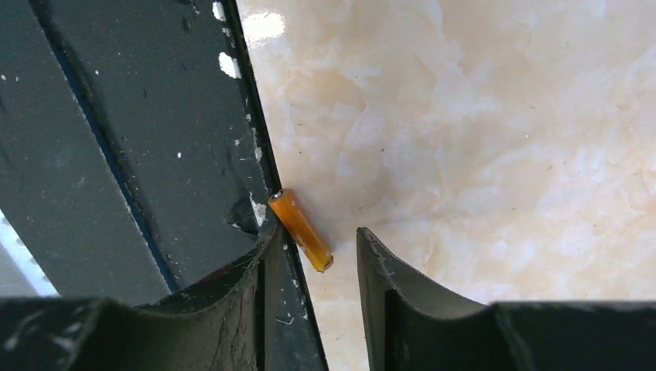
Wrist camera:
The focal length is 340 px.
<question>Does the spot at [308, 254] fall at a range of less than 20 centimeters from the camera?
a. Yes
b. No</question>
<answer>a</answer>
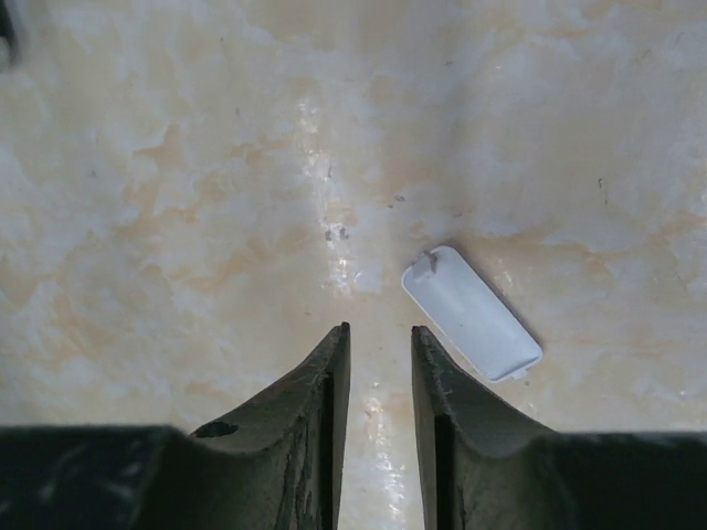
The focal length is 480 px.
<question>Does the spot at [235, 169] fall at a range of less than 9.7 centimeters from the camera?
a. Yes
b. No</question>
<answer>b</answer>
